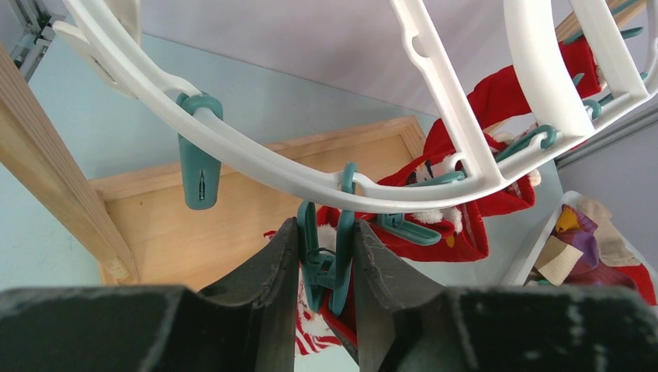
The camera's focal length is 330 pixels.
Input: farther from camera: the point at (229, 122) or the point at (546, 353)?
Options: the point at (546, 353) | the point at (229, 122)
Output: the point at (229, 122)
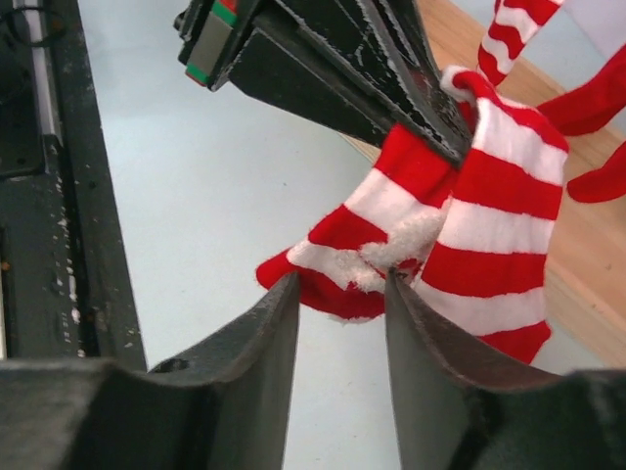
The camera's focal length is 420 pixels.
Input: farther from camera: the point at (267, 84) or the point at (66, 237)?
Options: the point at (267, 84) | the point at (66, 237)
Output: the point at (66, 237)
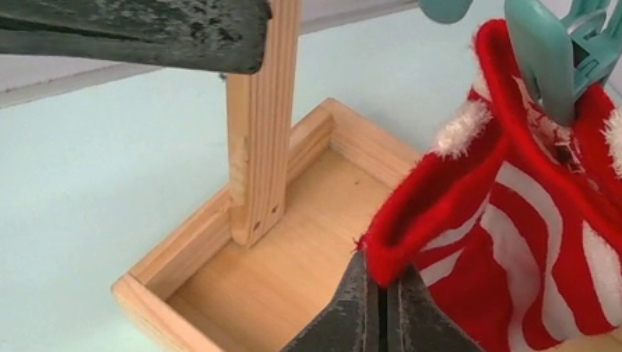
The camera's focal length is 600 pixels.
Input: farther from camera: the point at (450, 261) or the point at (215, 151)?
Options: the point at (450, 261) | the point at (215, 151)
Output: the point at (215, 151)
